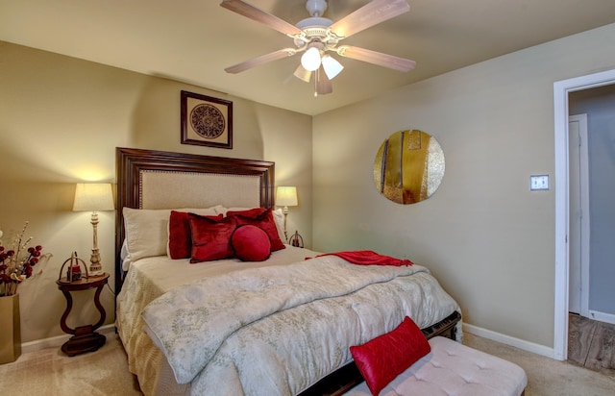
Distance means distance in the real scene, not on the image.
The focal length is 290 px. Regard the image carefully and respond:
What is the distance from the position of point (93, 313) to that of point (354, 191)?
3027 mm

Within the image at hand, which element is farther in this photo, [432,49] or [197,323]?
[432,49]

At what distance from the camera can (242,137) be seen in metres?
3.70

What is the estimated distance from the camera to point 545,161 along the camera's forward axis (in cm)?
238

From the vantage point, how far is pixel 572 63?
2.27 meters

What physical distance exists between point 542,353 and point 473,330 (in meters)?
0.51

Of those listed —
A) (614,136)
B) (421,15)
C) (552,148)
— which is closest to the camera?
(421,15)

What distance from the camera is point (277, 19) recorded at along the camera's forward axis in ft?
5.15

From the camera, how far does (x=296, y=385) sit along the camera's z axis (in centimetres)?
123

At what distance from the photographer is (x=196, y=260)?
2.41 metres

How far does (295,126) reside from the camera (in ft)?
13.9

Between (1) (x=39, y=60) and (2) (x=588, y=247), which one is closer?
(1) (x=39, y=60)

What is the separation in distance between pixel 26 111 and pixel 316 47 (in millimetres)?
2466

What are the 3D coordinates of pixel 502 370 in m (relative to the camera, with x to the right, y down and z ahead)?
(0.98, 0.87, 1.47)

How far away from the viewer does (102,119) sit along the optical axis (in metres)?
2.74

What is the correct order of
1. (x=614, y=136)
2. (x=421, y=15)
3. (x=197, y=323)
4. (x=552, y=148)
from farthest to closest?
1. (x=614, y=136)
2. (x=552, y=148)
3. (x=421, y=15)
4. (x=197, y=323)

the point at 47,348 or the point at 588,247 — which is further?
the point at 588,247

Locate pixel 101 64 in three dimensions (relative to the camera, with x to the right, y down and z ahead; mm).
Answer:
(-1924, -1243, 2730)

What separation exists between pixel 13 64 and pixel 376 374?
11.3ft

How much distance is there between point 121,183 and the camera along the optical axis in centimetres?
280

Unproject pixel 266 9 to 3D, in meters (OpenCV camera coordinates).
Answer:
(-0.26, -1.23, 1.90)

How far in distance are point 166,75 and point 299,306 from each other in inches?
108

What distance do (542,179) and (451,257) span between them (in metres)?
1.03
